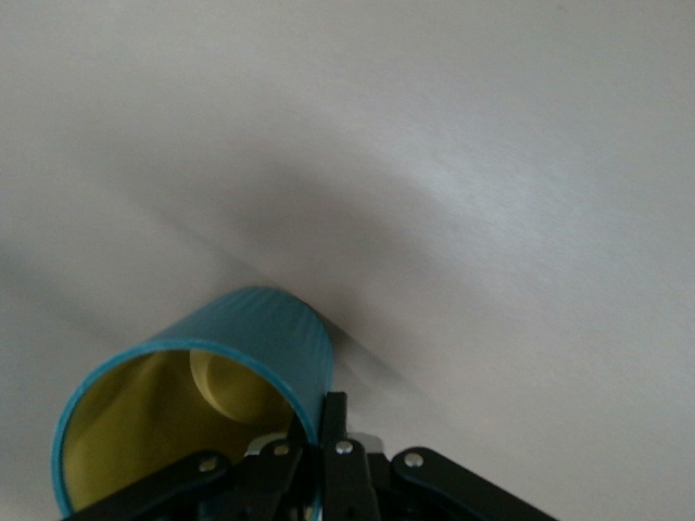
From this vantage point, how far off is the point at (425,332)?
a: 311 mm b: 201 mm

b

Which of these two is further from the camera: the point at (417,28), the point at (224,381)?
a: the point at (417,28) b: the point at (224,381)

b

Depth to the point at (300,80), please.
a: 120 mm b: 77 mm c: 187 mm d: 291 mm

c

